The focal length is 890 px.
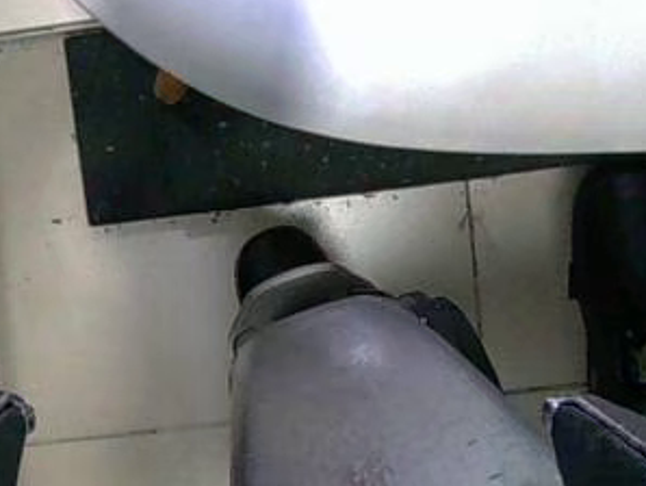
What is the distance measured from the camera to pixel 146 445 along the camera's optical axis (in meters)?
0.619

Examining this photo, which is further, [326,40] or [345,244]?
[345,244]

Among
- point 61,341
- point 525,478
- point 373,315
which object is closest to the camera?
point 525,478

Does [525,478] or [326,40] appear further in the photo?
[326,40]

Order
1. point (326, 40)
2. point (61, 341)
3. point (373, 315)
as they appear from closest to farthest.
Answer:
1. point (326, 40)
2. point (373, 315)
3. point (61, 341)

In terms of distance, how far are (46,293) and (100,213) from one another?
69 millimetres

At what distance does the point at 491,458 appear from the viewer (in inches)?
6.04

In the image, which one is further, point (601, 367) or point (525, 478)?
point (601, 367)

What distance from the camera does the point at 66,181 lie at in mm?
606

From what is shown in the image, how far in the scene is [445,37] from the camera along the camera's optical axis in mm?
193

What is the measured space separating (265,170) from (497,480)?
1.582 feet

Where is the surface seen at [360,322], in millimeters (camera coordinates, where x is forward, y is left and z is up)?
(243, -10, -22)

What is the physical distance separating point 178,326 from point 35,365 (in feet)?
0.348

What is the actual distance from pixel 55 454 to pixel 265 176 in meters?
0.249

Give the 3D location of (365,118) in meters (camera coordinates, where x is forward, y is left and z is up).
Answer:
(0.199, -0.009, 0.027)

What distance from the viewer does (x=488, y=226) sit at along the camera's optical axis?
0.629 m

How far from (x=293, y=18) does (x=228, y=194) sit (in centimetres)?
42.9

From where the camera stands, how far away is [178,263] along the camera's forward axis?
61.6 centimetres

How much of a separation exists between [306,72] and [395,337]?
0.230 ft

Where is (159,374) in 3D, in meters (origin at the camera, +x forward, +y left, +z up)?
(0.619, 0.117, -0.093)

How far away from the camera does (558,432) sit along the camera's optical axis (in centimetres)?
11.3

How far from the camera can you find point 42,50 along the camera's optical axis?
1.972 ft

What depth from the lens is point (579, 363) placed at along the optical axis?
2.102 feet
